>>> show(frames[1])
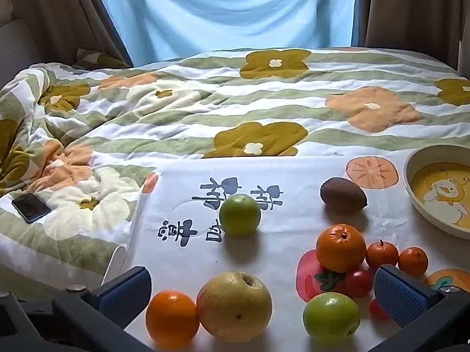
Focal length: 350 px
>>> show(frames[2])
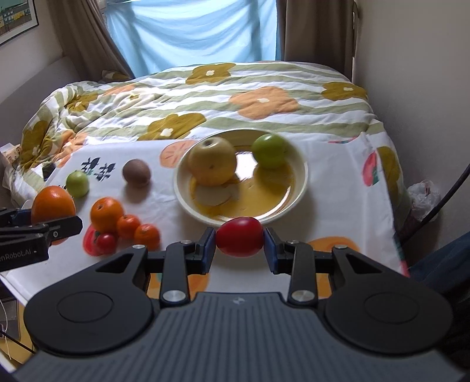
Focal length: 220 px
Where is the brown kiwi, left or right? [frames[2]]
left

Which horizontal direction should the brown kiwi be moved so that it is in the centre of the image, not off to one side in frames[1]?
left

